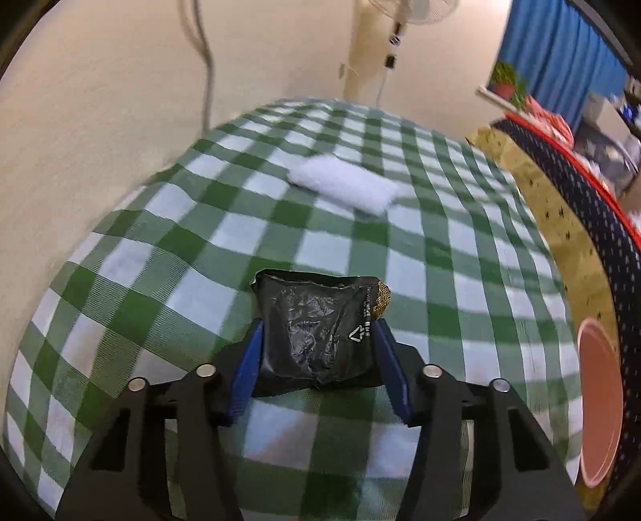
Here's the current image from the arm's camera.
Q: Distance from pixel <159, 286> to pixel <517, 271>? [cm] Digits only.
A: 29.0
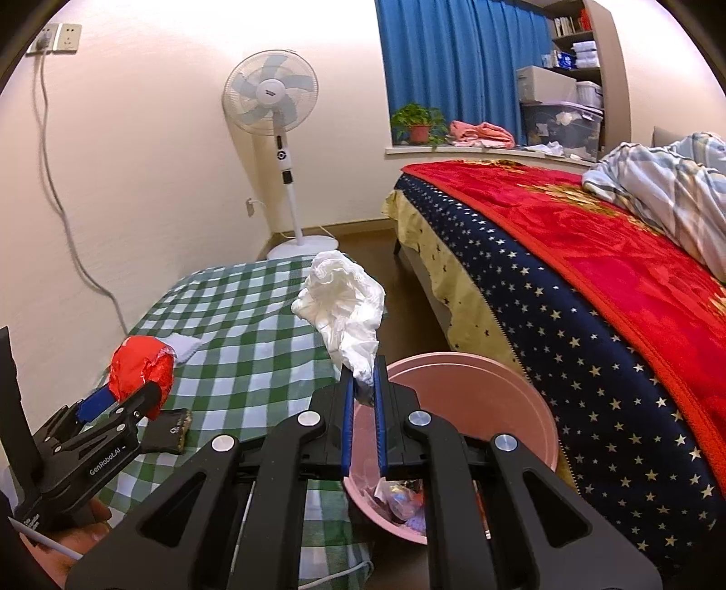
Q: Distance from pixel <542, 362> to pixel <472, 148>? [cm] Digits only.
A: 156.6
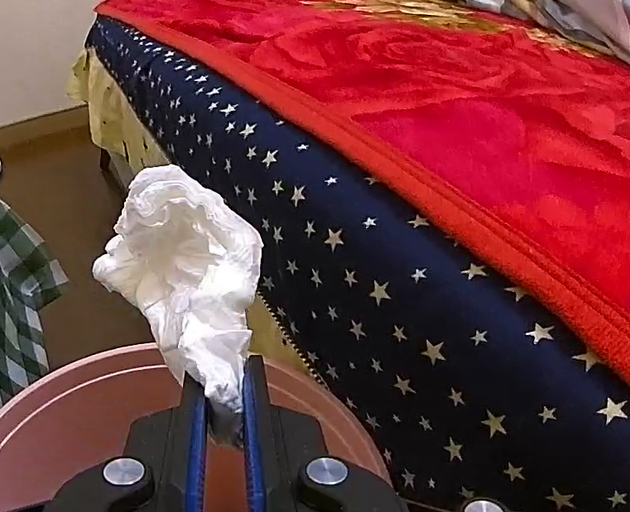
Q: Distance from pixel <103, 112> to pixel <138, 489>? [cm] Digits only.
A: 80.9
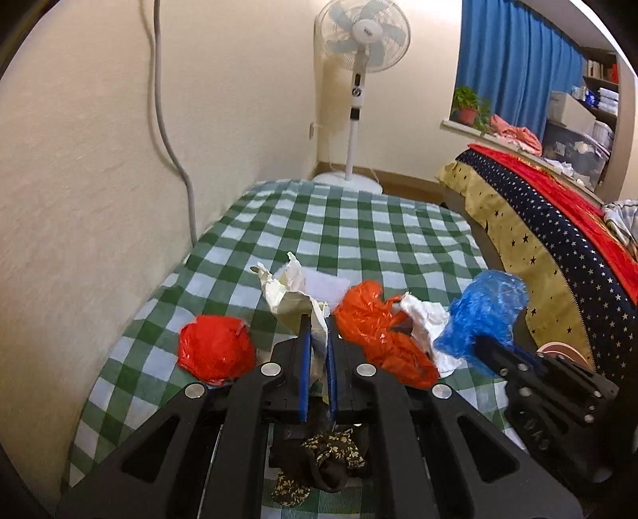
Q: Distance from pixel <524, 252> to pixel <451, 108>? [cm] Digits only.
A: 113.7
